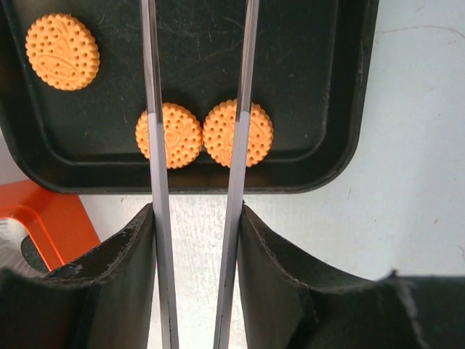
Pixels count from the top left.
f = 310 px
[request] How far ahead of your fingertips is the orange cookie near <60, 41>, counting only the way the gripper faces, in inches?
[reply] Approx. 4.4 inches.
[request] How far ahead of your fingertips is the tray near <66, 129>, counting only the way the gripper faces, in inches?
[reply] Approx. 3.8 inches.
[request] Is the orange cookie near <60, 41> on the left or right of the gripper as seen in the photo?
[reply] Left.
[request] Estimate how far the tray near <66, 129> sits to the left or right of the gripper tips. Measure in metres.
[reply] Left 0.102 metres.
